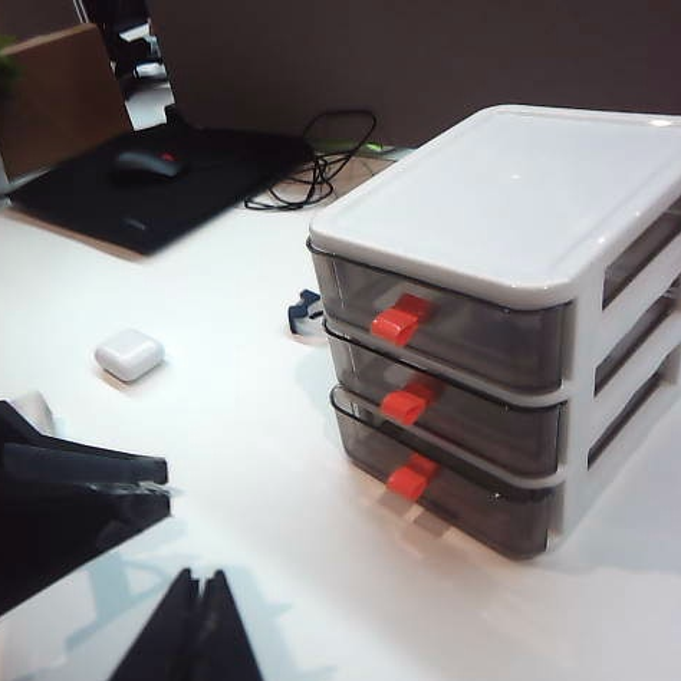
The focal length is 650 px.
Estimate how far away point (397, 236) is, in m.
0.29
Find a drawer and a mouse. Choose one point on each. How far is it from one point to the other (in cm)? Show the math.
Drawer: at (513, 437), depth ≈ 28.9 cm
Mouse: at (137, 165), depth ≈ 82.2 cm
Difference across the image ≈ 37.8 cm
Depth difference = 82.2 − 28.9 = 53.3 cm
Straight-line distance = √(difference across the image² + depth difference²) = √(37.8² + 53.3²) = 65.3 cm
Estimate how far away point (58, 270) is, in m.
0.73
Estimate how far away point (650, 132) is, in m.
0.32
